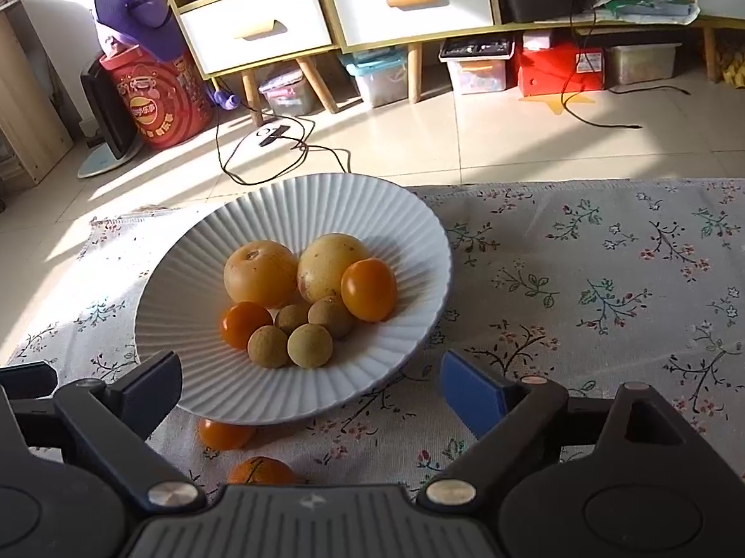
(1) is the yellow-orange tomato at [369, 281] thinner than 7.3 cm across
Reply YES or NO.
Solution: YES
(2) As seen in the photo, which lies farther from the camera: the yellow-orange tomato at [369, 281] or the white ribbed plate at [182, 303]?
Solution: That's the white ribbed plate.
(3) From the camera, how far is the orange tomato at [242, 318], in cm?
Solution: Depth: 27.9 cm.
